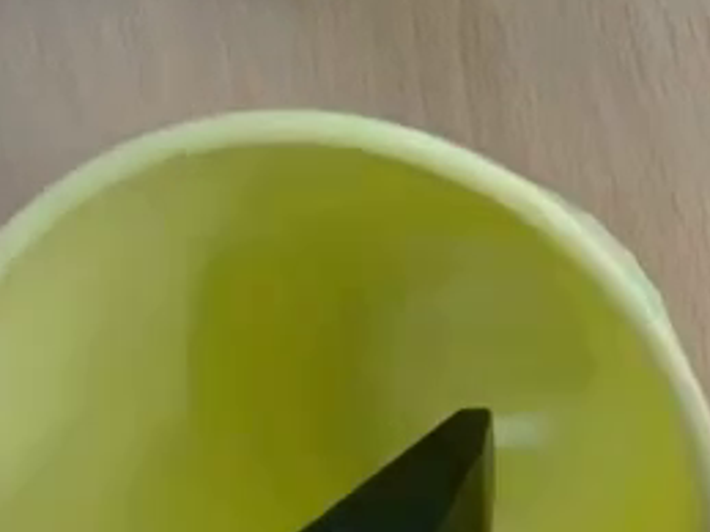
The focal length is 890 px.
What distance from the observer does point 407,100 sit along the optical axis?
17.7 centimetres

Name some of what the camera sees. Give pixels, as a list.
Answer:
- mug (294, 401)

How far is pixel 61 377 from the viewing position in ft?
0.364

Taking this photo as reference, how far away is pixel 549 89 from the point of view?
0.168 meters

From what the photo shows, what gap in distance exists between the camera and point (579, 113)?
0.545 ft

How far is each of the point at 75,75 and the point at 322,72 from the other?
0.050 m

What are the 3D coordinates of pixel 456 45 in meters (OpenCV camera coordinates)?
(0.020, -0.043, 0.173)

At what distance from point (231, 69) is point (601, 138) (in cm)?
7.5

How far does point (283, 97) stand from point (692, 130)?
0.264 ft

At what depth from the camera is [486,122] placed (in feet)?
0.565

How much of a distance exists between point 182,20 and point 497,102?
6.5 cm

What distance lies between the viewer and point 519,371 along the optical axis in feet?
0.510

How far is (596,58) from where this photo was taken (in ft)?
0.540

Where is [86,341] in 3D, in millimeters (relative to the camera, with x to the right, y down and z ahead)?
(-30, 9, 112)

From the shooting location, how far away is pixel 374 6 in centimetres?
17.8
